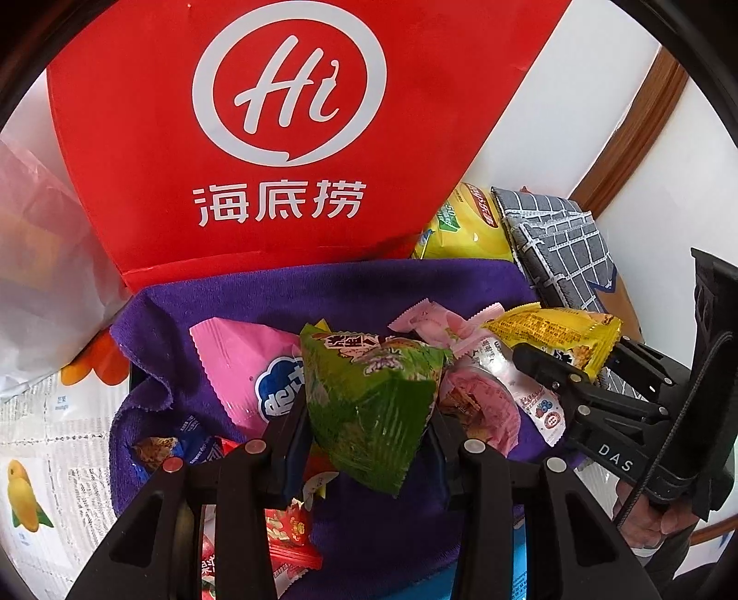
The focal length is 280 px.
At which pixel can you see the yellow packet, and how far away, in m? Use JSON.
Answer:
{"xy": [554, 333], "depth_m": 0.140}

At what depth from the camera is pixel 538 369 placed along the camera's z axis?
144 mm

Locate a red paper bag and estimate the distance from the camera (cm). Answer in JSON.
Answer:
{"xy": [286, 139], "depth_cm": 10.8}

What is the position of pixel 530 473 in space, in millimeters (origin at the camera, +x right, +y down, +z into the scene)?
(50, 46, 66)

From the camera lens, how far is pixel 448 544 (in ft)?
0.445

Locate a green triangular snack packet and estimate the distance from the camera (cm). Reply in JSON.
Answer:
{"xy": [374, 397], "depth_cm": 7.3}

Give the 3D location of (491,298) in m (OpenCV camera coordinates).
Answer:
(0.123, -0.022, 0.254)

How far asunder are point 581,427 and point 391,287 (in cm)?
16.4

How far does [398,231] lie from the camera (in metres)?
0.191

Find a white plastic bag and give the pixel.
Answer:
(42, 259)

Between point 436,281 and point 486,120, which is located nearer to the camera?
point 486,120

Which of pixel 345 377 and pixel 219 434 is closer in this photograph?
pixel 345 377

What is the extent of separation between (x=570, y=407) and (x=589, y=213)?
379 mm

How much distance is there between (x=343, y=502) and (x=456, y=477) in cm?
11.1

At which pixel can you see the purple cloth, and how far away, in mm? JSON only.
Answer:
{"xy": [369, 286], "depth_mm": 211}

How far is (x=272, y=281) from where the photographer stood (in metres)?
0.180

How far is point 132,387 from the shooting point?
118 millimetres

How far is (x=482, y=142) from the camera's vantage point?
0.133m

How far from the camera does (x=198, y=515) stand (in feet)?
0.188

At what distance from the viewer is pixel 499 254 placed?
271 mm

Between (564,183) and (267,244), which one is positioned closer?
(267,244)
